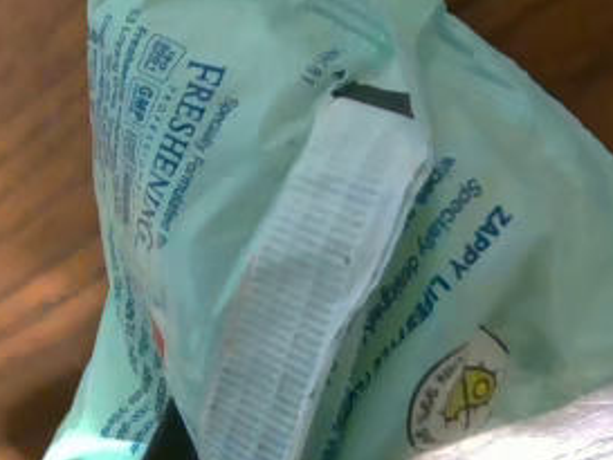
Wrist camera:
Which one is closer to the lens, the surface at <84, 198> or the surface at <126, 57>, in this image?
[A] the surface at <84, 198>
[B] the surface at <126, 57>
B
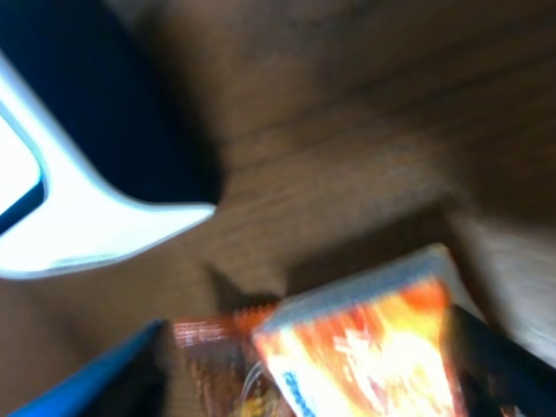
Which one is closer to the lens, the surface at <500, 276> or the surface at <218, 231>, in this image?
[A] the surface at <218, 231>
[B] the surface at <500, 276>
B
